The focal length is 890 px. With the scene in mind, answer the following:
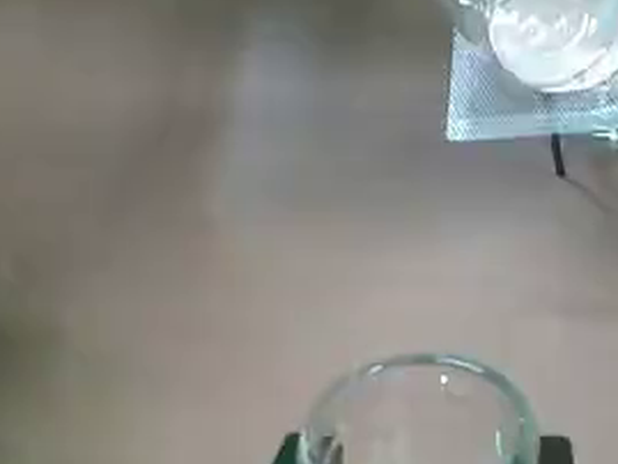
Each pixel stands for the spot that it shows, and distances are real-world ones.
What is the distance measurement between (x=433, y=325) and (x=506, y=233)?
7.7 centimetres

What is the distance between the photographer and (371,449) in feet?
0.498

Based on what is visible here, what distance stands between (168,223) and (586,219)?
32.0 cm

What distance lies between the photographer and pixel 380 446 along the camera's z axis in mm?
151

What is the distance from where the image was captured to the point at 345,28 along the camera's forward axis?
0.670 metres

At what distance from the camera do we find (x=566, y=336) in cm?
53.9

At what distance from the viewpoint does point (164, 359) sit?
678 mm

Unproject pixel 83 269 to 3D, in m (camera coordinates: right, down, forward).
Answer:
(-0.168, 0.027, 0.734)

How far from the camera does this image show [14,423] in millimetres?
728

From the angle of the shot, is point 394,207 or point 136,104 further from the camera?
point 136,104

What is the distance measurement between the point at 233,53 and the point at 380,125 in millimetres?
149

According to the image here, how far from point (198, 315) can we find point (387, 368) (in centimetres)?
52.3

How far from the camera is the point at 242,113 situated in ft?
2.287

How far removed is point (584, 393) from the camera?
1.724 ft

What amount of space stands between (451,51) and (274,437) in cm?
29.2

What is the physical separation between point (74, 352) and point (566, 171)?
0.393 metres

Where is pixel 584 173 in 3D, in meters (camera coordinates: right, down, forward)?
(0.178, -0.037, 0.555)

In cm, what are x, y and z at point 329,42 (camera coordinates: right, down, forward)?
(1.7, -14.4, 67.3)

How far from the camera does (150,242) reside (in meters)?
0.709
